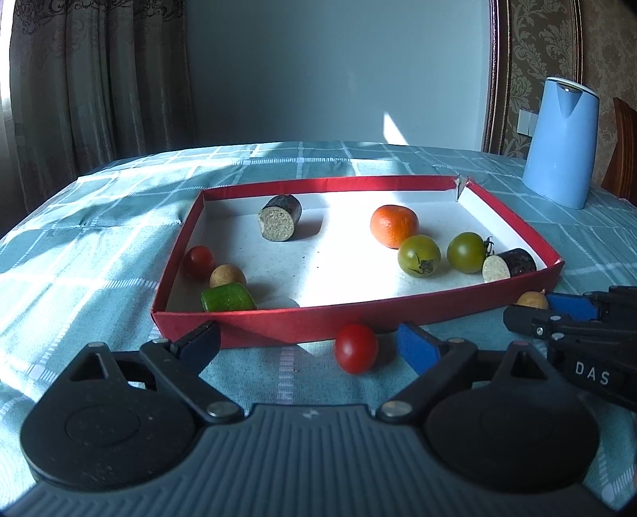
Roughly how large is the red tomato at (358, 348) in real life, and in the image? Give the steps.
True size ≈ 2.4 cm
Endpoints: (334, 345), (378, 352)
Size in pixels = √((378 - 334)² + (352 - 345)²) = 45 px
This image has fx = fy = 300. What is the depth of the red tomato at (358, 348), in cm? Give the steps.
Distance from the camera = focal length × true size / size in pixels = 300 × 2.4 / 45 = 16.0 cm
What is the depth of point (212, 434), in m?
0.050
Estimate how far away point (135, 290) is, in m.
0.208
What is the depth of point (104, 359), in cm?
7.2
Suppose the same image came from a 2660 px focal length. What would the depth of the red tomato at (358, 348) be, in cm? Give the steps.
Distance from the camera = focal length × true size / size in pixels = 2660 × 2.4 / 45 = 141.9 cm
